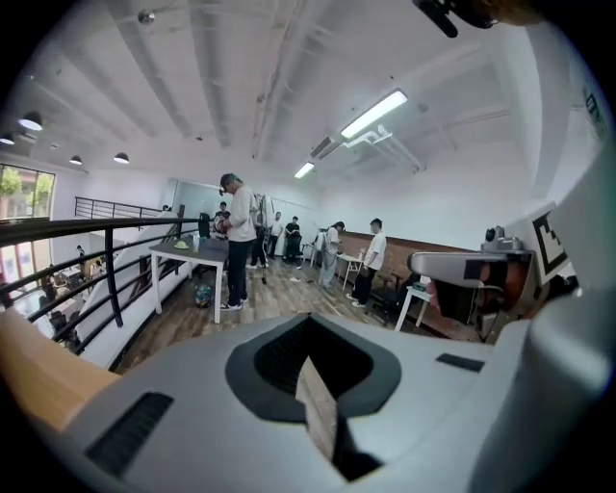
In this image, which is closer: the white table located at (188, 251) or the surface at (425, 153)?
white table located at (188, 251)

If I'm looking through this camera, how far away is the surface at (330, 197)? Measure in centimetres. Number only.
522.8

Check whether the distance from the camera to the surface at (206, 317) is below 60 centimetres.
No.

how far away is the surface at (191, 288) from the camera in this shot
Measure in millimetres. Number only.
1810

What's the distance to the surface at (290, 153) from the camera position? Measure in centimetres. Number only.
414.1

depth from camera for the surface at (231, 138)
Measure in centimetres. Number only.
363.3

